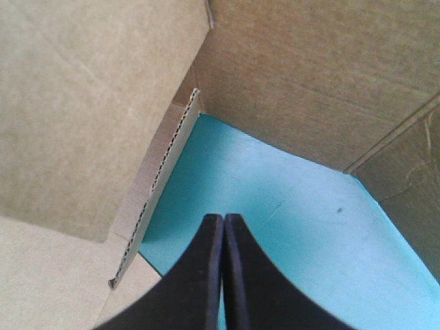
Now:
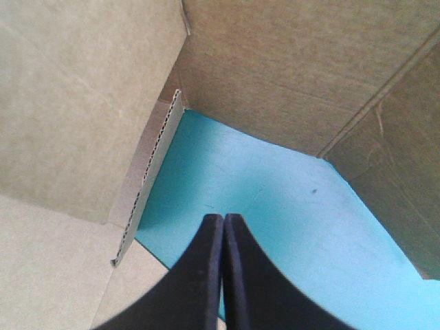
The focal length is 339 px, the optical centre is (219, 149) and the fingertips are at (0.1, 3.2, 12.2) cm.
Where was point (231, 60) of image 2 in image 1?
[257, 59]
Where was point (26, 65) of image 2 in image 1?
[14, 42]
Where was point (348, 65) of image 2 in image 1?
[398, 67]
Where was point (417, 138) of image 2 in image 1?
out of view
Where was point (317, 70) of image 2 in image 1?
[360, 72]
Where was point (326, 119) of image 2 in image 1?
[361, 130]
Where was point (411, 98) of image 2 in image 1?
out of view
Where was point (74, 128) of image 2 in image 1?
[72, 125]
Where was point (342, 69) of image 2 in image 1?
[389, 71]
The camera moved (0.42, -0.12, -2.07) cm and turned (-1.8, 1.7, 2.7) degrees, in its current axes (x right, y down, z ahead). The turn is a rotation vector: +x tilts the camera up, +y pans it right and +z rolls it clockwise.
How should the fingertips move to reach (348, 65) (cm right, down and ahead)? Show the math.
In image 1: (398, 67)
Lens distortion: small
Without the rotation = (398, 67) rotated by (1.8, -1.7, -2.7) degrees = (383, 49)
Parallax in x = 383 − 348 = 35 px
Pixels from centre = 383 − 219 = 164 px
Depth = (focal length × move right − pixels from centre × move ahead) ÷ parallax = (339 × 0.42 − 164 × (-2.07)) ÷ 35 = (142.38 − (-339.48)) ÷ 35 = 481.86 ÷ 35 = 13.8 cm
Right of the camera = (x − centre x) × depth ÷ focal length = (348 − 219) × 13.8 ÷ 339 = 5.3 cm
Down from the camera = (y − centre y) × depth ÷ focal length = (65 − 149) × 13.8 ÷ 339 = -3.4 cm
Offset = (right, down, depth) − fingertips = (5.3, -3.4, 13.8) − (0.1, 3.2, 12.2) = (5.2, -6.6, 1.6) cm
If I closed now, would that point be between the fingertips? no
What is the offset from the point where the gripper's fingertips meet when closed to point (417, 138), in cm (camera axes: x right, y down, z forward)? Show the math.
In image 1: out of view, so can't triangulate
Estimated depth ≈ 14.2 cm
Right of the camera = (x − centre x) × depth ÷ focal length = (417 − 219) × 14.2 ÷ 339 = 8.3 cm
Down from the camera = (y − centre y) × depth ÷ focal length = (138 − 149) × 14.2 ÷ 339 = -0.5 cm
Offset = (right, down, depth) − fingertips = (8.3, -0.5, 14.2) − (0.1, 3.2, 12.2) = (8.2, -3.7, 2.0) cm
If I closed now, would that point be between the fingertips? no
